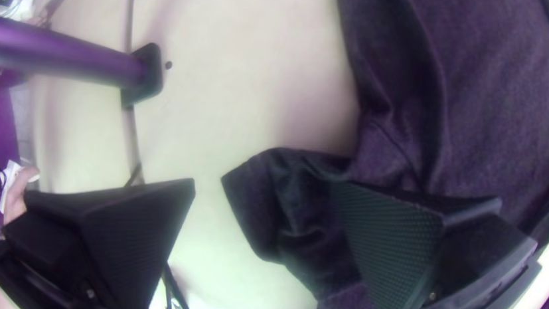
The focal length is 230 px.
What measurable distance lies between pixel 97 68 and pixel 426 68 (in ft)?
0.683

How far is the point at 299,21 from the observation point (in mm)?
129

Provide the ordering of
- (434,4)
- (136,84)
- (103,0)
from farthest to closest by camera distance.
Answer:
(103,0)
(136,84)
(434,4)

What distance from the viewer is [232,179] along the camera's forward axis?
13.1 centimetres

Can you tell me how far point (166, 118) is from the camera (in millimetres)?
159

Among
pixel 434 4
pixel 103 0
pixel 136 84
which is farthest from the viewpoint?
pixel 103 0

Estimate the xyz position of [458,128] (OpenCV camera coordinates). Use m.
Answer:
(0.118, -0.012, 0.110)

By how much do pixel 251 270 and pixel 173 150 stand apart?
0.108m

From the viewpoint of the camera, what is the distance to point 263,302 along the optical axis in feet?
0.520

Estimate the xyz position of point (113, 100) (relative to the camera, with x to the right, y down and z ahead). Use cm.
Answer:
(-15.4, -4.8, 17.4)

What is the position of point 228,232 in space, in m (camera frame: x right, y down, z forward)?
(-0.033, 0.057, 0.157)

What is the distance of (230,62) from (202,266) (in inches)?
6.33

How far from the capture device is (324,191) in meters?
0.119

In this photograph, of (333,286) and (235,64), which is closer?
(333,286)

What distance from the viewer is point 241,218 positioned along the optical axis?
0.131 meters

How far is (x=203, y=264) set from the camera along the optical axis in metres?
0.166

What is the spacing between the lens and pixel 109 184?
0.186m

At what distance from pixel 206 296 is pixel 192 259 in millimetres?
42

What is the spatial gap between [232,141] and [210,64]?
5.7cm

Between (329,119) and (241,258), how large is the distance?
4.57 inches

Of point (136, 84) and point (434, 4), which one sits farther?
point (136, 84)

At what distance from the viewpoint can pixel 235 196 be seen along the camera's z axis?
131mm
